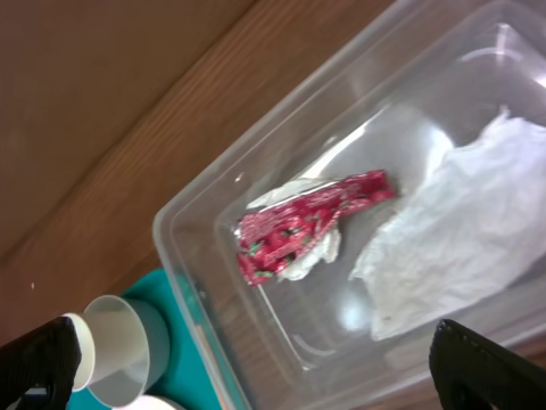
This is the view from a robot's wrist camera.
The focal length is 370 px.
Checking: how far is point <348, 290> from my camera right now in cm? Answer: 32
Ranking point <464, 67> and point <197, 58> by distance from the camera, which comes out farther? Answer: point <197, 58>
Range to point <403, 350> in cm? Answer: 29
